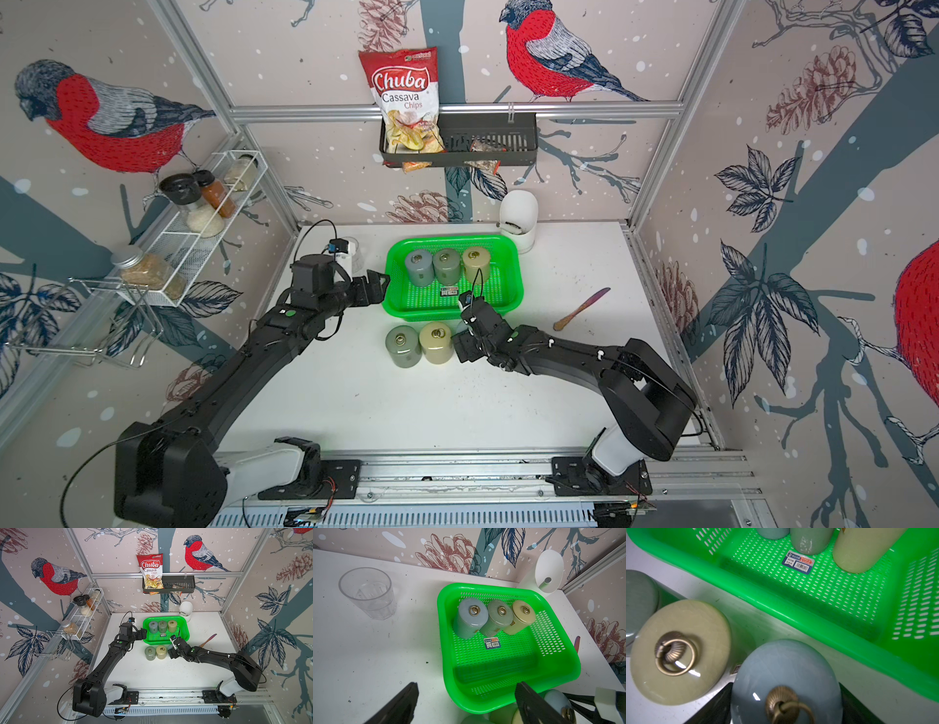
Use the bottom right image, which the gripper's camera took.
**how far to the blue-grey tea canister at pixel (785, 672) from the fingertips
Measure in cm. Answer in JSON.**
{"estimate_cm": 3.4}

